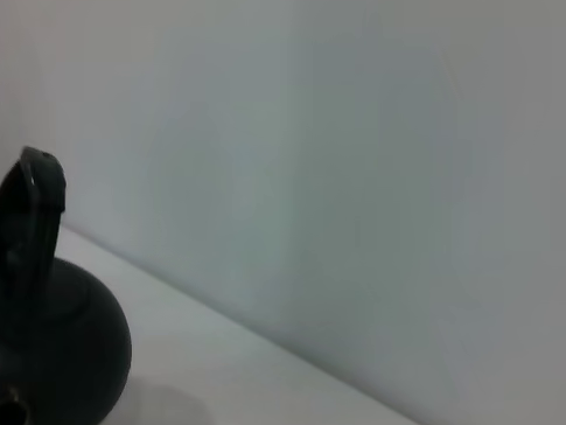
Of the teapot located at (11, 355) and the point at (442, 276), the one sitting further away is the point at (442, 276).
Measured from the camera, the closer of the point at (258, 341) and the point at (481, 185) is the point at (481, 185).
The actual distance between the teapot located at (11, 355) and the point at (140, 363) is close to 22 centimeters.
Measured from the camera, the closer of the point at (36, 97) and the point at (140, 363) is the point at (140, 363).
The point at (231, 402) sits 49 centimeters from the camera.
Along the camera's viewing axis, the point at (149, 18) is 56 centimeters out.
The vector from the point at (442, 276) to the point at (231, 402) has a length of 17 centimeters.
